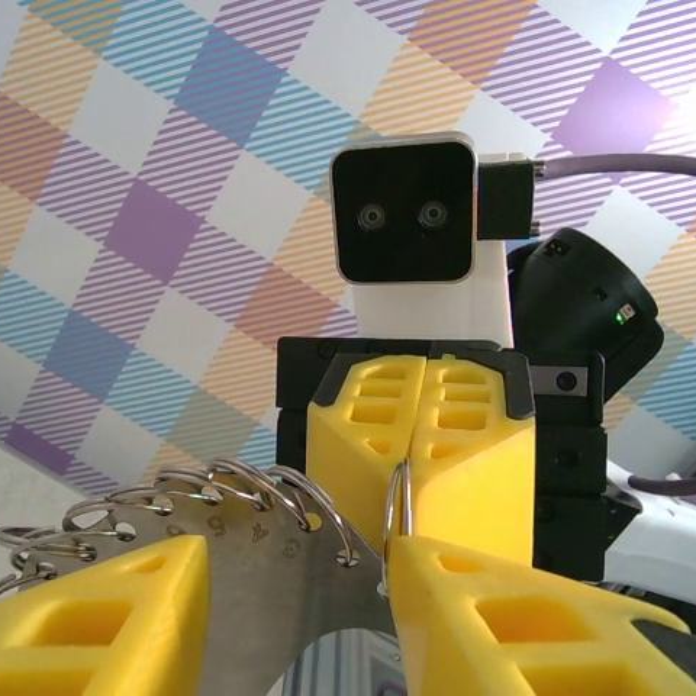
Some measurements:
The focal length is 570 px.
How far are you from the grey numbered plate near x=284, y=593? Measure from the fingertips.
1.7 centimetres

